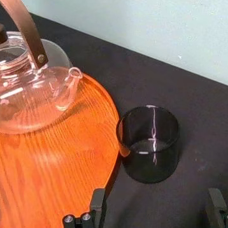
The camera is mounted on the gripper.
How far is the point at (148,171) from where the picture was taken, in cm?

Roughly 25 centimeters from the viewpoint.

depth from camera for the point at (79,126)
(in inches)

I'd say 14 inches.

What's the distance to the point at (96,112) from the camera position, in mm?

I'd say 360 millimeters.

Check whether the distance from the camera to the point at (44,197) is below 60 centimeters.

Yes.

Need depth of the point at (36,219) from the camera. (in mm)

Depth: 261 millimeters.

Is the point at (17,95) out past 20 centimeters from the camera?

Yes.

